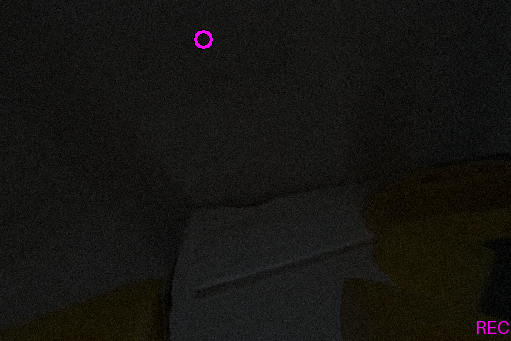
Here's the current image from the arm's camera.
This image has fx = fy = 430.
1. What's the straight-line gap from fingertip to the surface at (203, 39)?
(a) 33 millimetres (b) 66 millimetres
b
